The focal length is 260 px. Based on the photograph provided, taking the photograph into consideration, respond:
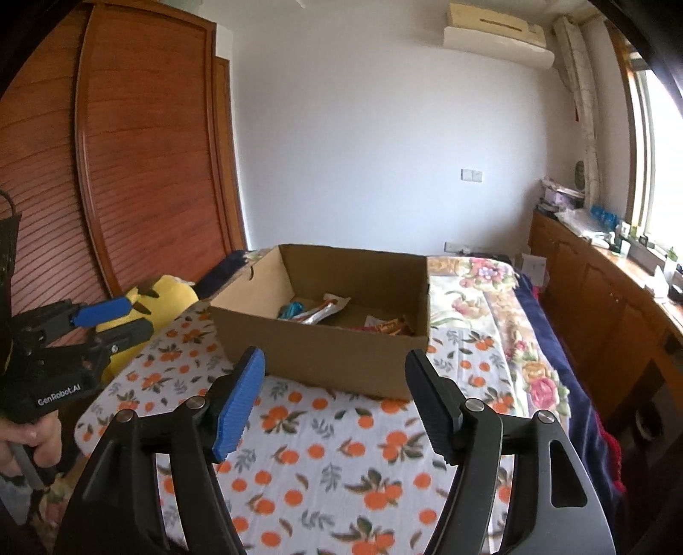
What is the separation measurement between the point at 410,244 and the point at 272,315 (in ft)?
5.781

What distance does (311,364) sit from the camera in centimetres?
34.0

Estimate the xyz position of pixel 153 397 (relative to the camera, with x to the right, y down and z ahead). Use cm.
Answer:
(-29.5, 18.8, 32.5)

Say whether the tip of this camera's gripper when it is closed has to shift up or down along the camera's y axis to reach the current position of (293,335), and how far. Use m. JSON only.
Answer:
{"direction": "down", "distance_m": 0.029}

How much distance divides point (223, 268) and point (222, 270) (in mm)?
19

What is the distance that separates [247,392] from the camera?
0.314 ft

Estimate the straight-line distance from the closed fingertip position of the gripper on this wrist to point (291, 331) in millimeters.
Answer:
194

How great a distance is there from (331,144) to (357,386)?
6.248ft

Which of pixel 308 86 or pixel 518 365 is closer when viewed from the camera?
pixel 518 365

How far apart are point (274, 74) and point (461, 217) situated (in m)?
1.902

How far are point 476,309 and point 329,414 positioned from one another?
0.829 m

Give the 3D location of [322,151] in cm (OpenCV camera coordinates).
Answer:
(-9.0, -101.9, 186.2)

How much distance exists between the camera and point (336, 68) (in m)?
1.500

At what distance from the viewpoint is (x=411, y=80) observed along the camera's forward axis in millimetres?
1428

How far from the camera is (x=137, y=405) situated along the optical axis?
30.6 centimetres

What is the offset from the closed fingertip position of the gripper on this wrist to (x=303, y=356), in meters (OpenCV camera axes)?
(-0.041, 0.060, 0.205)

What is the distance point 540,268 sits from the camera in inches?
57.46

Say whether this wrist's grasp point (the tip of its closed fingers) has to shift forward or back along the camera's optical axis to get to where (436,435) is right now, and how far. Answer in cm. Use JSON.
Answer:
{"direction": "back", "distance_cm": 5.2}

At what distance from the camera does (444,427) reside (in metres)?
0.073

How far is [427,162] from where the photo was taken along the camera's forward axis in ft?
5.611

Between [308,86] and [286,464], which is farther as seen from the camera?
[308,86]

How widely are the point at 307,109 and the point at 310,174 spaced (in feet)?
1.770

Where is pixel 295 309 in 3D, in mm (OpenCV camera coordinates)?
(-75, 52, 507)

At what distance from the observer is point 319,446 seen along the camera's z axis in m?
0.278

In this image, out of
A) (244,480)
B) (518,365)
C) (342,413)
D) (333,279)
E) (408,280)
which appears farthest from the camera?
(518,365)

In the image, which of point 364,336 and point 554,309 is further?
point 554,309

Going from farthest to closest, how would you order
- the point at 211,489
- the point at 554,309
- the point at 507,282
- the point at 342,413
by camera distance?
the point at 554,309 → the point at 507,282 → the point at 342,413 → the point at 211,489
